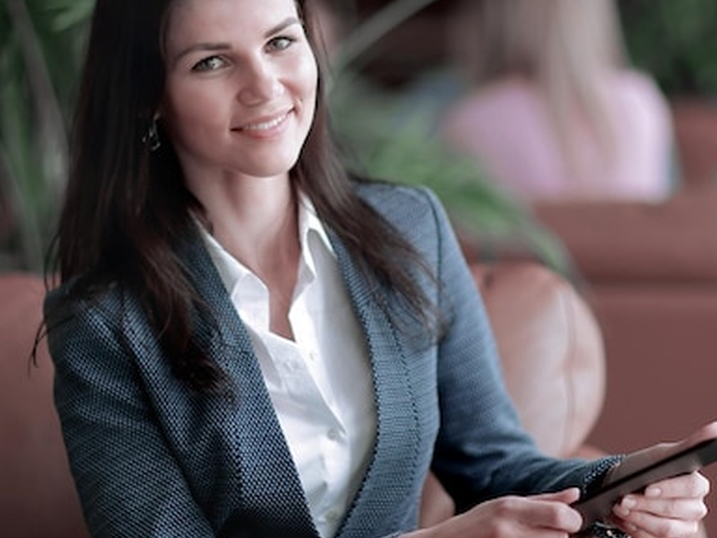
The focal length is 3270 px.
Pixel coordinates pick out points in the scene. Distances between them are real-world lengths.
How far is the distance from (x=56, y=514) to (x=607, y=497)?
3.72 ft

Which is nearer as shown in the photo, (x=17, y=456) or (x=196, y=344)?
(x=196, y=344)

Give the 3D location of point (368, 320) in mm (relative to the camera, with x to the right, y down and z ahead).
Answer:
(10, 51, 3260)

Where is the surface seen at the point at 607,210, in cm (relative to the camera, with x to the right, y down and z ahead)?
(37, -9, 485)

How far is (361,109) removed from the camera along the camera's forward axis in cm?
538

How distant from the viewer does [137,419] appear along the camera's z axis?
3.10 meters

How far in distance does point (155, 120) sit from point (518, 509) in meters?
0.63

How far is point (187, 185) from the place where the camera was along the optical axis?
3290 millimetres

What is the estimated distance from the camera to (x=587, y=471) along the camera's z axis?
3116mm

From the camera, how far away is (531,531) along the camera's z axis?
279 centimetres

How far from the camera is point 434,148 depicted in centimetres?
492

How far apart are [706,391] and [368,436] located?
147 cm

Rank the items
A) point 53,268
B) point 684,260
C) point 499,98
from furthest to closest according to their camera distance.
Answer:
point 499,98 > point 684,260 > point 53,268

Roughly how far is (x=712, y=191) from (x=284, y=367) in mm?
1866

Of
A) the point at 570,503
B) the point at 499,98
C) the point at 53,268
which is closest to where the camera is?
the point at 570,503

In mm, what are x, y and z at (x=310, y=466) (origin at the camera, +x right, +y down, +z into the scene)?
(-47, 194, 3213)

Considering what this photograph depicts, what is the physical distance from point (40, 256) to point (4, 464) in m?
1.09

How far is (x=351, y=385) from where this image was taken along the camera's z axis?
3.28 m

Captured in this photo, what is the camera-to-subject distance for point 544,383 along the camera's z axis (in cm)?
380

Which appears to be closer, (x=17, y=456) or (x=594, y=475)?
(x=594, y=475)

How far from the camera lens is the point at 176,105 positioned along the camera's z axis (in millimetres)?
3099

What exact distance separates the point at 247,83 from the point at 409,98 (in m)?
8.69

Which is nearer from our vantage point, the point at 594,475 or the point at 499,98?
the point at 594,475
